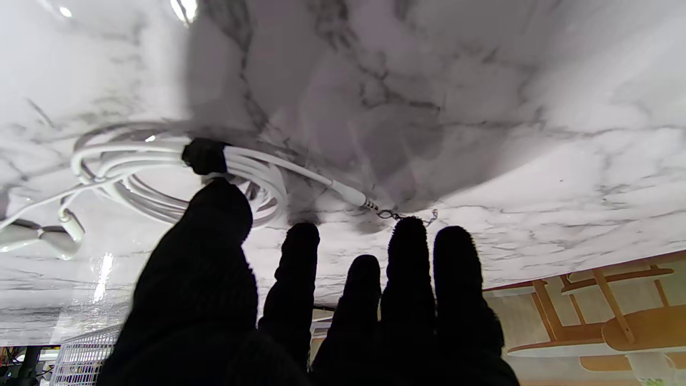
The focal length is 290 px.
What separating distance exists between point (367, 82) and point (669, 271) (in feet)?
2.185

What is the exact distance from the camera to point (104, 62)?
0.065m

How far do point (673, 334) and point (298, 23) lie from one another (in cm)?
66.8

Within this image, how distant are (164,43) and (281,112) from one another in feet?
0.101

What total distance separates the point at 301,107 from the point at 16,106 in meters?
0.072

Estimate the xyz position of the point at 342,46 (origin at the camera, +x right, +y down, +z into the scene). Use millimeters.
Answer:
(1, -36, 66)

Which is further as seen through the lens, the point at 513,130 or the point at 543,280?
the point at 543,280

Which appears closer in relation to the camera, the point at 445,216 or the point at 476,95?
the point at 476,95

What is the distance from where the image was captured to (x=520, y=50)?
7.1cm

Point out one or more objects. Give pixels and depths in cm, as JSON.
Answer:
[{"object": "plug", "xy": [350, 195], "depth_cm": 12.8}, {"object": "white coil", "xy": [177, 177], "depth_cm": 10.6}]

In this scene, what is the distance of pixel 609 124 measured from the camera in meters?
0.100

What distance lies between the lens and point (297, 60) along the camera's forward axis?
0.069m

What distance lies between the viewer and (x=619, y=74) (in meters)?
0.079

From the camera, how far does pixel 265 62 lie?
6.8 cm

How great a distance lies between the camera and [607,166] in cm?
12.7

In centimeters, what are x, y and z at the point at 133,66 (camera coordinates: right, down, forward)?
(-4.6, -3.2, 6.6)

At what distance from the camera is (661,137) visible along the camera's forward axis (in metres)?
0.110

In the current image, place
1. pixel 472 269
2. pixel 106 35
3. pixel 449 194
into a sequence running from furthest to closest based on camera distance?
pixel 449 194
pixel 472 269
pixel 106 35
